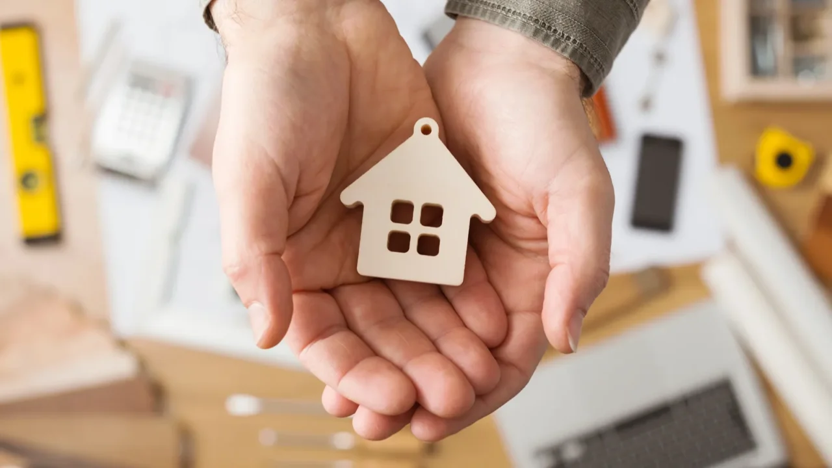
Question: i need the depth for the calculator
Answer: 4.2 ft

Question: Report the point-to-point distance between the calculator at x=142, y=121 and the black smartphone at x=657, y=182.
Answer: 2.2 ft

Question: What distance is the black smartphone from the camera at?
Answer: 4.2 ft

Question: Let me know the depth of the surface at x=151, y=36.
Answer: 4.3 ft

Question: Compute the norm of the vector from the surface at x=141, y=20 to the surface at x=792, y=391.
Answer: 3.1 ft

